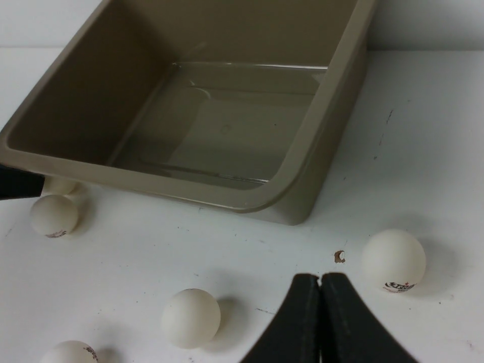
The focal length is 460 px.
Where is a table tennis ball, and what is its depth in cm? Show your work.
Pixel: (394, 258)
Opposite edges: (362, 261), (425, 261)
Span in pixels = 425 − 362 = 63 px
Physical span ≈ 3.9 cm
Distance from the camera = focal length × physical span ÷ span in pixels = 460 × 3.9 ÷ 63 = 28.5 cm
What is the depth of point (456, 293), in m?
0.290
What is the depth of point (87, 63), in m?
0.461
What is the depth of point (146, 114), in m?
0.502
